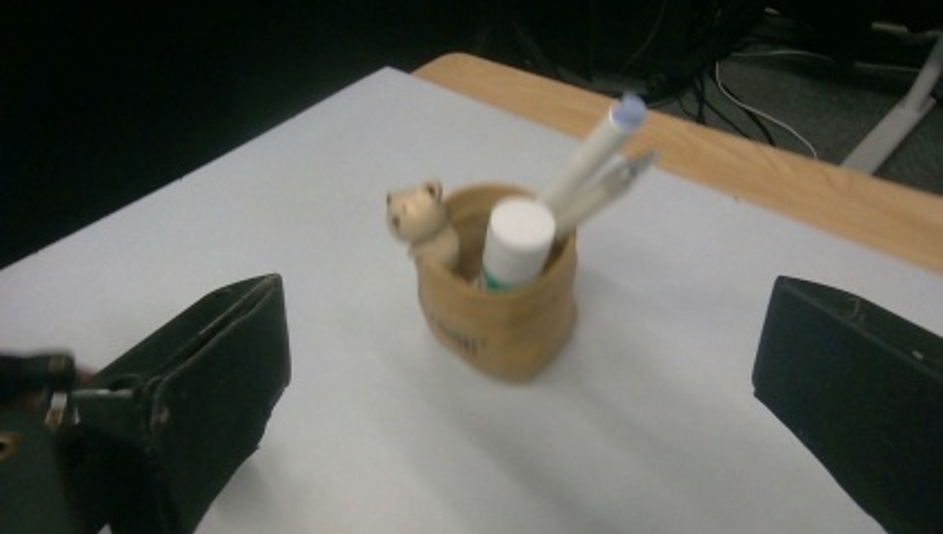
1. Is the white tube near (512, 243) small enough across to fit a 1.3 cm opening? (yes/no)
No.
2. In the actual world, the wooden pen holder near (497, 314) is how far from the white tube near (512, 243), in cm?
4.1
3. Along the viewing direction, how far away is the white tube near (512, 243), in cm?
18.0
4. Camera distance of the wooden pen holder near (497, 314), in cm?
20.9
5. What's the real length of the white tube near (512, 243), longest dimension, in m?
0.037
